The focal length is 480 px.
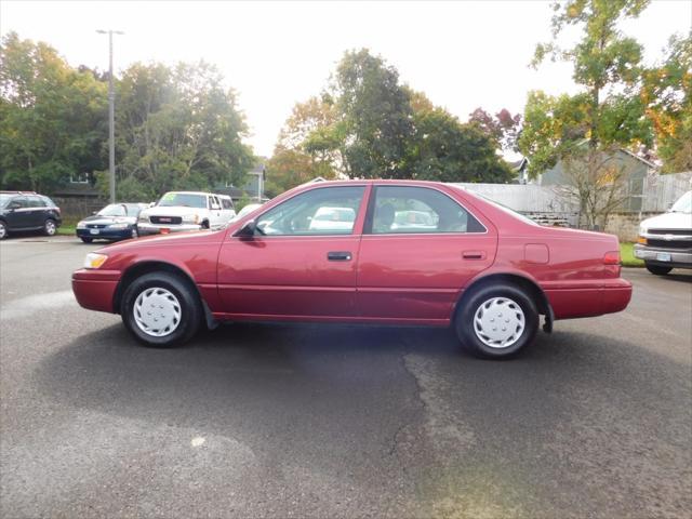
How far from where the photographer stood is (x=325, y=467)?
2.46 metres

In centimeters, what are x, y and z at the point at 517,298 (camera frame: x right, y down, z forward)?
(147, 34, 416)

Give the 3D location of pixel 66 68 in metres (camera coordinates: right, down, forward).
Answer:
(-18.72, -12.78, 32.41)

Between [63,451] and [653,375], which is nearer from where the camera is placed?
[63,451]

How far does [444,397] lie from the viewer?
11.2 ft

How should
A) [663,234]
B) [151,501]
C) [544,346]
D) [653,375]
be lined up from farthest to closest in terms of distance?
[663,234] → [544,346] → [653,375] → [151,501]

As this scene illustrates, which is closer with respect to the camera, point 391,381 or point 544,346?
point 391,381

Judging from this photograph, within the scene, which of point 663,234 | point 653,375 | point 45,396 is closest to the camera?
point 45,396

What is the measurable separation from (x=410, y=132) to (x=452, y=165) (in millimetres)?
4347

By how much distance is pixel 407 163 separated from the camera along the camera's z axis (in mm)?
36438

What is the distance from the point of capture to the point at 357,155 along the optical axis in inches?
1409

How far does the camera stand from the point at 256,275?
4242mm

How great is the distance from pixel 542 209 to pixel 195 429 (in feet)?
83.3

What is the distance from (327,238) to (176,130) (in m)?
29.2

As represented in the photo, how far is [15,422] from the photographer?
2938 mm

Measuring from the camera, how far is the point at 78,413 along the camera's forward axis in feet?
10.1

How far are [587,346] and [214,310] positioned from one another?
366cm

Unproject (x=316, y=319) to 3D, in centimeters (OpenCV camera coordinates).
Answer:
(-26, 53, 427)

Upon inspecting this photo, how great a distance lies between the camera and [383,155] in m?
35.5

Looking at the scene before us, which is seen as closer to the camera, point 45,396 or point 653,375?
point 45,396

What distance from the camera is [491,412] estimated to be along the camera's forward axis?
3.17m

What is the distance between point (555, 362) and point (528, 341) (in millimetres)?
321

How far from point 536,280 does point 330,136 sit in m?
37.2
